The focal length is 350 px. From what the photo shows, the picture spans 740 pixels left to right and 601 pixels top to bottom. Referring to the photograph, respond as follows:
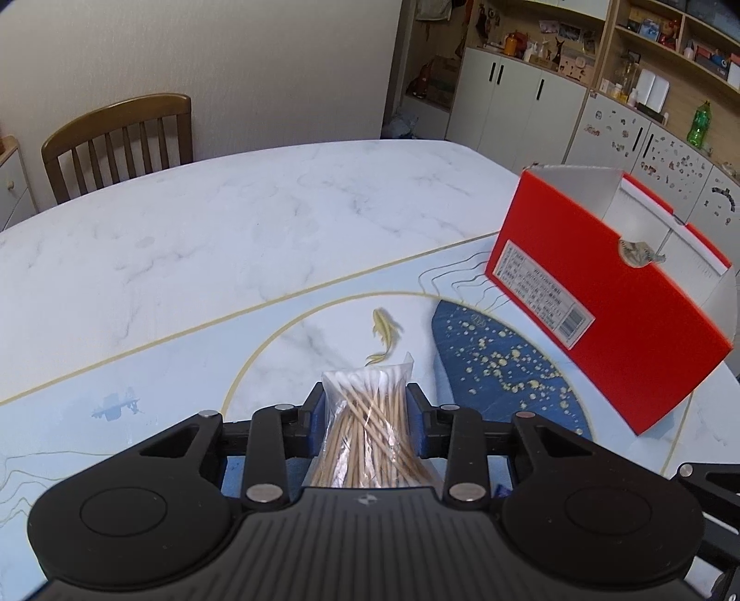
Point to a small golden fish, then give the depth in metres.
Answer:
[384,333], 0.245 metres

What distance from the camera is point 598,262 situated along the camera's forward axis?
20.1 centimetres

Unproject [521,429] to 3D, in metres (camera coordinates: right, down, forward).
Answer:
(0.042, 0.033, 0.081)

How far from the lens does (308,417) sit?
3.93 inches

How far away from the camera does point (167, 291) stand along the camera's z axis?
246mm

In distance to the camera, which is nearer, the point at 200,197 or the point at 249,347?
the point at 249,347

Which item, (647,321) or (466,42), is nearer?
(647,321)

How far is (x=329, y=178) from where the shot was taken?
1.327ft

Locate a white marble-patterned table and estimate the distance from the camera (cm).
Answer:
(231, 222), 32.0 cm

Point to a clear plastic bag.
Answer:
[366, 426]

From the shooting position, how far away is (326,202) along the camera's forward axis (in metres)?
0.36

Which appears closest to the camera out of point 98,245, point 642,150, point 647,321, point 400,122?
point 647,321

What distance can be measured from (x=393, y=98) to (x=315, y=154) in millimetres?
2834

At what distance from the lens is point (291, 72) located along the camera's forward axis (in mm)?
867

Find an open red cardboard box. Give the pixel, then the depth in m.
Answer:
[615,296], 0.195 m

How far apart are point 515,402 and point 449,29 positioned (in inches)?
119.45

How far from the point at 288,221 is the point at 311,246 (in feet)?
0.16

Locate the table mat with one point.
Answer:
(500, 365)

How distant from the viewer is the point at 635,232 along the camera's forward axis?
0.36m

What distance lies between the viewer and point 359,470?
11.8 centimetres

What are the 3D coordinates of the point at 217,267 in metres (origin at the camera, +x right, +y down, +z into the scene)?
(-0.127, -0.033, 0.272)

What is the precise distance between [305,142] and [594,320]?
3.627ft

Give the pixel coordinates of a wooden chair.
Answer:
[122,115]
